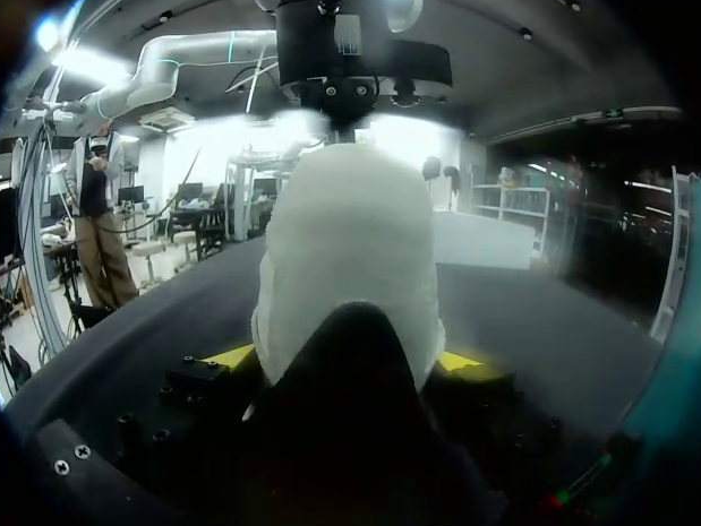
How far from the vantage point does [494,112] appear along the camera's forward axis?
323.0 cm

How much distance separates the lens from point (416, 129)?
4135mm

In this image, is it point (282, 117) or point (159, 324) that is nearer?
point (159, 324)

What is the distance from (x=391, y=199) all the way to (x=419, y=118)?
5.085m

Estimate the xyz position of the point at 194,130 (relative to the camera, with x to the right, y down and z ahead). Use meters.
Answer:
(-3.305, -2.841, 3.707)

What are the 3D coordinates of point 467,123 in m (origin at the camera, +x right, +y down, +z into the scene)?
(2.518, -2.979, 4.046)

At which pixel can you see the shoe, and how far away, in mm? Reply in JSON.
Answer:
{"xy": [345, 250], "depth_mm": 72}

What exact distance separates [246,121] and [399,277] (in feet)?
16.675

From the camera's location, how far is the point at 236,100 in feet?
11.441

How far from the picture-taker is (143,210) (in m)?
3.146

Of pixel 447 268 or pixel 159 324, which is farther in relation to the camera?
pixel 447 268

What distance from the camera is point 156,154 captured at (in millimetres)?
3638

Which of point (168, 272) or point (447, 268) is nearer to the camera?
point (447, 268)

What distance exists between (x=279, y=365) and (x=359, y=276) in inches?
1.72

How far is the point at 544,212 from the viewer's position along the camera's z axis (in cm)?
247.6

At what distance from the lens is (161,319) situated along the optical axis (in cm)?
16.1

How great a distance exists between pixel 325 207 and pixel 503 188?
4.492 m

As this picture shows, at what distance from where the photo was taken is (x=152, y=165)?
3.629 m
